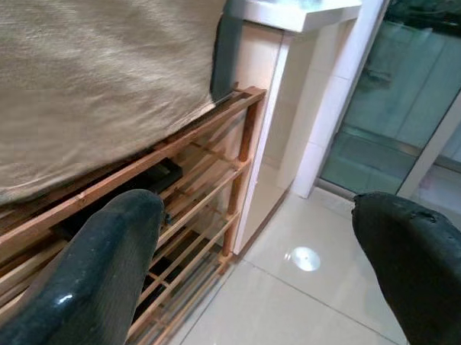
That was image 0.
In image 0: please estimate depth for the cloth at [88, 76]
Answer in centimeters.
27.9 centimetres
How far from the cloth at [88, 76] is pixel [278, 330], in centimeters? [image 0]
82.8 centimetres
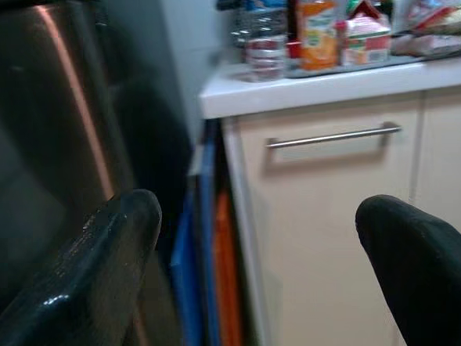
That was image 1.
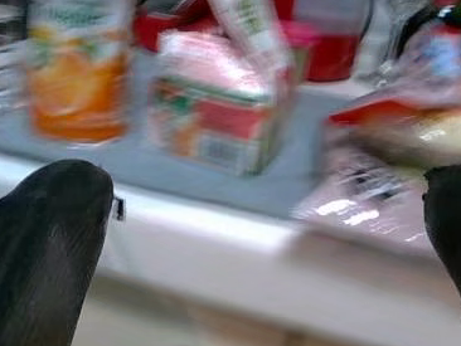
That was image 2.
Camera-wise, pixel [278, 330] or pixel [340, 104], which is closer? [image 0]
Pixel [278, 330]
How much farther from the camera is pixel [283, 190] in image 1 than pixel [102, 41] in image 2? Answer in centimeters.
29.7 centimetres
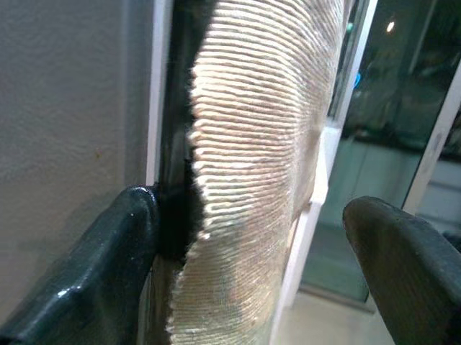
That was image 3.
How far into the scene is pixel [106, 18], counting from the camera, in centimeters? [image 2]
25.4 centimetres
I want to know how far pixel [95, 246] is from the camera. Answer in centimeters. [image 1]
6.7 centimetres
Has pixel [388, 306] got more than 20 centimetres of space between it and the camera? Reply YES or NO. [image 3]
NO
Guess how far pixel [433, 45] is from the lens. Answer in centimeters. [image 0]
101.6 centimetres
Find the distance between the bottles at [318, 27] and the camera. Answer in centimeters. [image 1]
48.5 centimetres
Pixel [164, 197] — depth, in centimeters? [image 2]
26.3 centimetres
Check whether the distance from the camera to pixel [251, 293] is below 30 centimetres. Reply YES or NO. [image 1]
NO
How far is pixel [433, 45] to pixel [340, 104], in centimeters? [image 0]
35.2 centimetres
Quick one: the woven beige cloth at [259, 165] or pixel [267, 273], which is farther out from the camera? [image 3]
Pixel [267, 273]
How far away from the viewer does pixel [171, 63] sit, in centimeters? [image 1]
90.1 centimetres
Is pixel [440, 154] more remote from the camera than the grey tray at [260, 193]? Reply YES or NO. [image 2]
NO
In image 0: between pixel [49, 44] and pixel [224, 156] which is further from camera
Pixel [224, 156]
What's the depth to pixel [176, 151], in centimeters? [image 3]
7.8 centimetres
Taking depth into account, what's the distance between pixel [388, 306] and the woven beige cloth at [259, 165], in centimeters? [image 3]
5.0 centimetres
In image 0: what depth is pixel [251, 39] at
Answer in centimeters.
61.8 centimetres
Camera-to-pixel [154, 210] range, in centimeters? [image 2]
25.3 centimetres
